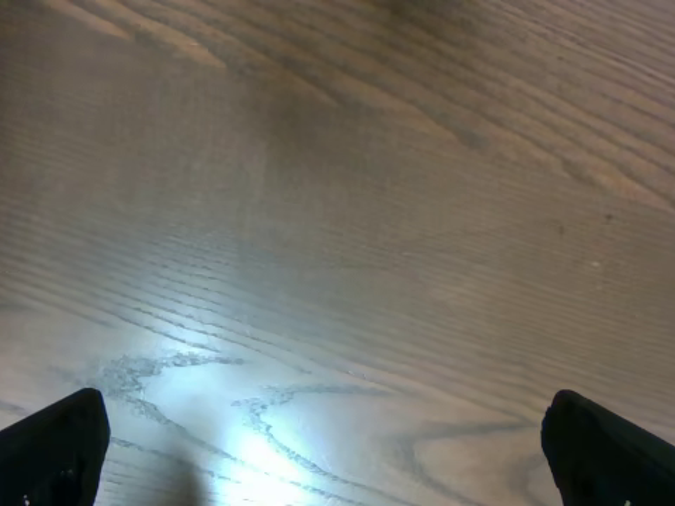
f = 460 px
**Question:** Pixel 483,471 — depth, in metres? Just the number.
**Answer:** 0.348

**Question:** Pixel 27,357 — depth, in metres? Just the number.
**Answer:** 0.289

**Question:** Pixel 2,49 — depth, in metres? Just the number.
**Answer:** 0.269

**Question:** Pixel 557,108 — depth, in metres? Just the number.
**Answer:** 0.327

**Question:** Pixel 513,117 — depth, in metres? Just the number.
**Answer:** 0.322

